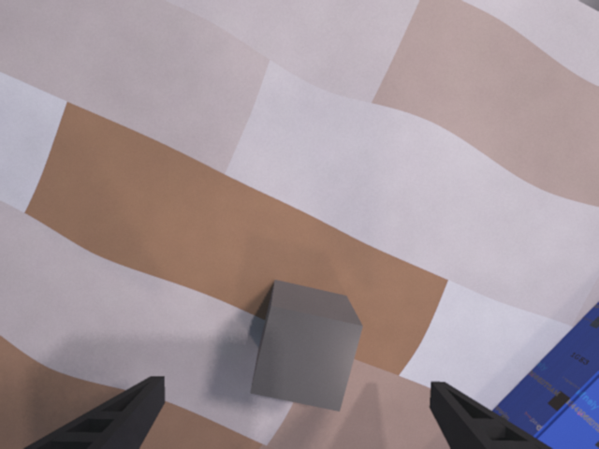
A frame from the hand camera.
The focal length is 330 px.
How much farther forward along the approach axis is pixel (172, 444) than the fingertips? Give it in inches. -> 1.5 in
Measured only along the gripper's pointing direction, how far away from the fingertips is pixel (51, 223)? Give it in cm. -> 3.5 cm
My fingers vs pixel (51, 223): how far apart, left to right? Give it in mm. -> 100 mm to the left
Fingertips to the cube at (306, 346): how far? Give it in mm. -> 14 mm
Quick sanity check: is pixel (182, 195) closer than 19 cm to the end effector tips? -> Yes
